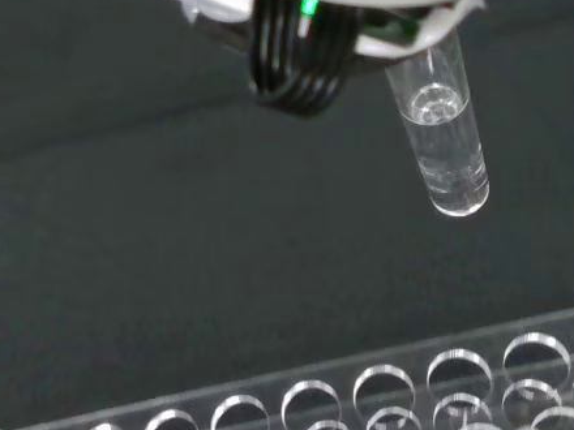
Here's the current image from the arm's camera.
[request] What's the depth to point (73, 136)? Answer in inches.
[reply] The camera is 18.1 inches from point (73, 136).
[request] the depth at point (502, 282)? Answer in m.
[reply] It's 0.354 meters away.
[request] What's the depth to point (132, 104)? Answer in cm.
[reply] 46.6 centimeters or so.
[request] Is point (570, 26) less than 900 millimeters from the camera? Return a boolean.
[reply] true
